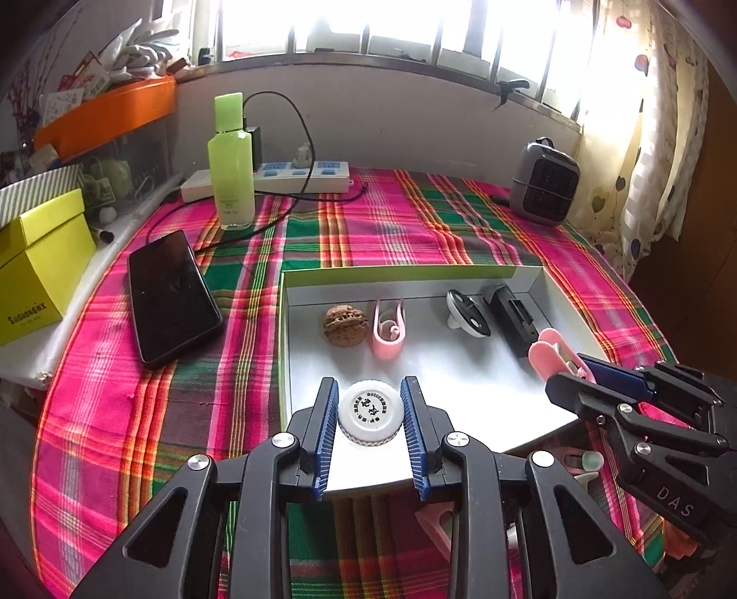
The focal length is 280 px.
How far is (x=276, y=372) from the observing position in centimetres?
17.9

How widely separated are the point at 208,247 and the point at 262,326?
130 mm

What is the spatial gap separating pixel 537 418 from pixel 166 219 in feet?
1.557

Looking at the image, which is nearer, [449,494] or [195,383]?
[449,494]

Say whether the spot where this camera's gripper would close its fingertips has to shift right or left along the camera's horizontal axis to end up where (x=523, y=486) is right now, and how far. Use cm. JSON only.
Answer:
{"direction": "right", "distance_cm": 4.4}

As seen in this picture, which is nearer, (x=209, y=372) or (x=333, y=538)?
(x=333, y=538)

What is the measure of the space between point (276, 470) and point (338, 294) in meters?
0.162

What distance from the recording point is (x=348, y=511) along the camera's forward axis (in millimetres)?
126

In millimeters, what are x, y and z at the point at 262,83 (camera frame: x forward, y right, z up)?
(370, -197, 427)

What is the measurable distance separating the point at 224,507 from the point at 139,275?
0.249 meters

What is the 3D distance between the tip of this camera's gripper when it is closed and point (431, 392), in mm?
67

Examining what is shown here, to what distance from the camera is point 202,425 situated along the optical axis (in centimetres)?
14.6

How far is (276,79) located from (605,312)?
646 mm

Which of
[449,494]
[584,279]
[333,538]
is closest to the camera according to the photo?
[449,494]

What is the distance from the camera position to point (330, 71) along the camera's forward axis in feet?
1.244

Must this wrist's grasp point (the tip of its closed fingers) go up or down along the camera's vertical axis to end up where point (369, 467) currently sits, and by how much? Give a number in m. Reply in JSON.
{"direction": "down", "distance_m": 0.052}

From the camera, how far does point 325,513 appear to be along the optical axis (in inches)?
4.86

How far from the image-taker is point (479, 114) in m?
0.459

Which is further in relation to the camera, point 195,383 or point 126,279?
point 126,279

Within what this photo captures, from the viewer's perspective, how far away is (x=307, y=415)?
93 millimetres

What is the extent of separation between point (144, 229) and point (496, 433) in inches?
17.83

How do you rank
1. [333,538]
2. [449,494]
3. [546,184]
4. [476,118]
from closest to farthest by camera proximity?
1. [449,494]
2. [333,538]
3. [546,184]
4. [476,118]

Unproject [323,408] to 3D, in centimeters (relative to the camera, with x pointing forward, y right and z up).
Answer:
(9.8, -1.6, -3.4)

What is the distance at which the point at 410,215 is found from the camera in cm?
34.5

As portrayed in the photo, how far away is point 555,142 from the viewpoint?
1.658ft

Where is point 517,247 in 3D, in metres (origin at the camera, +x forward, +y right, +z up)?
(0.326, 0.193, 0.086)

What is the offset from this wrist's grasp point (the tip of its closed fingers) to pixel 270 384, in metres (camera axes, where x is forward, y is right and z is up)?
(0.041, -0.063, -0.011)
